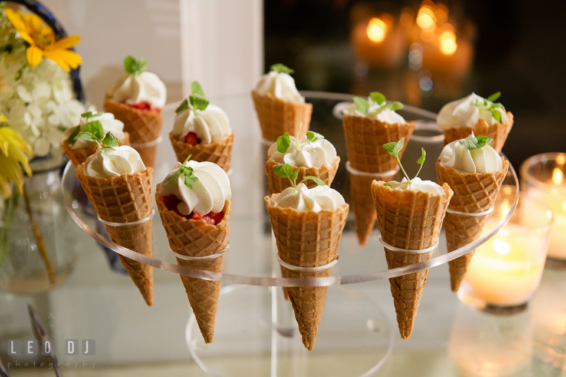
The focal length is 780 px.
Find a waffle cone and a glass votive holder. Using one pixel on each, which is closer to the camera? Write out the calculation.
Waffle cone: pixel (197, 247), depth ≈ 41.0 cm
Glass votive holder: pixel (509, 256), depth ≈ 52.0 cm
Compare the depths: 41.0 < 52.0
Closer: waffle cone
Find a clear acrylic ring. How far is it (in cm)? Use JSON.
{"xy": [406, 250], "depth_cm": 41.8}
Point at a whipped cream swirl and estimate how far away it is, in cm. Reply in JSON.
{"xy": [467, 113], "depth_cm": 48.5}
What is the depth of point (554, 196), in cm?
58.4
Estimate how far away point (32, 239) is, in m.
0.557
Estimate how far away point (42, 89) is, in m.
0.500
